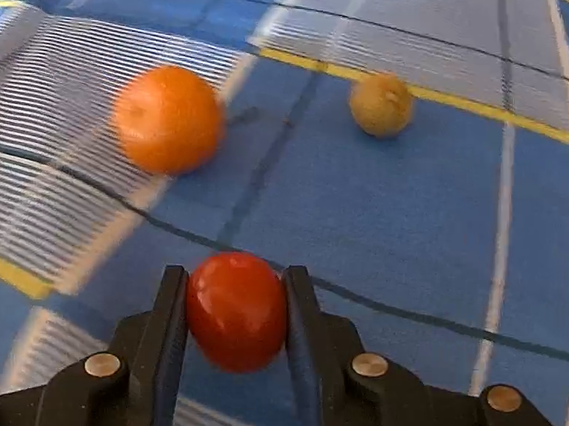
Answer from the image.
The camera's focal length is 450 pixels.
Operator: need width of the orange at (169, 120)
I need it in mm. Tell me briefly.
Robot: Something like 41 mm.
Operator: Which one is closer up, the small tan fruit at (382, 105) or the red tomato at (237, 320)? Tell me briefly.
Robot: Closer: the red tomato
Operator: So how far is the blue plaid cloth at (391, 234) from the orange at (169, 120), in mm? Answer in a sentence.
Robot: I'd say 88 mm.
